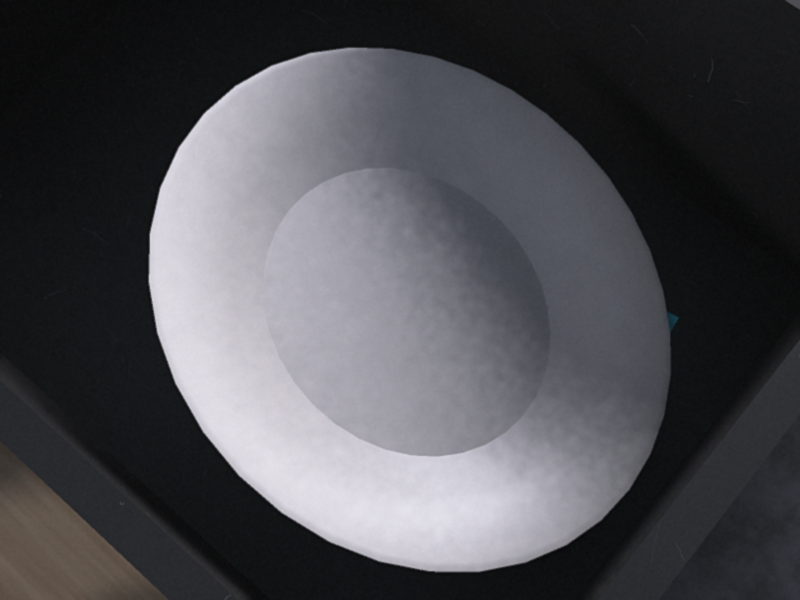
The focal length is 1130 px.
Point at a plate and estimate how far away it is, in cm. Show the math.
Pixel: (409, 309)
Edges: (199, 121), (620, 498)
Span in pixels = sqrt((620 - 199)**2 + (498 - 121)**2) = 565 px
True span ~ 21.1 cm
Distance = focal length * true span / span in pixels = 1130 * 21.1 / 565 = 42.2 cm
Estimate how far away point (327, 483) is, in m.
0.391
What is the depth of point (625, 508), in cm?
50.4
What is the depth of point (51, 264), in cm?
55.5
